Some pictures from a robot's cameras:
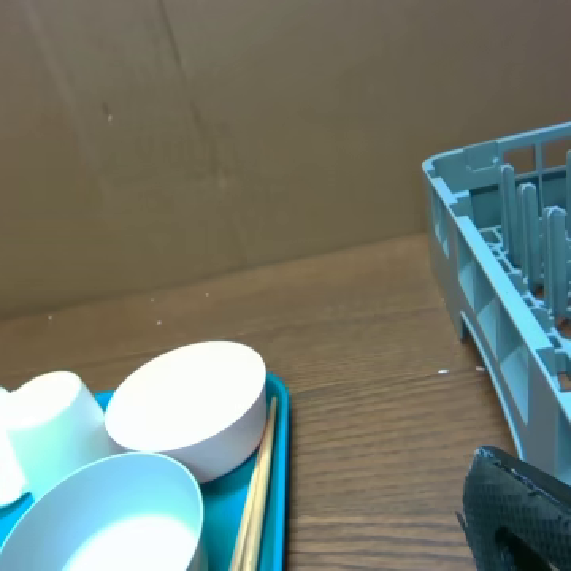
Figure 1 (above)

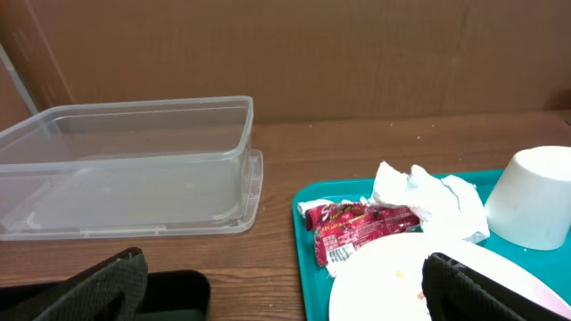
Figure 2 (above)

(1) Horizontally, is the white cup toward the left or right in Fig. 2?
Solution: right
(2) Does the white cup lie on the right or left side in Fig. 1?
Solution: left
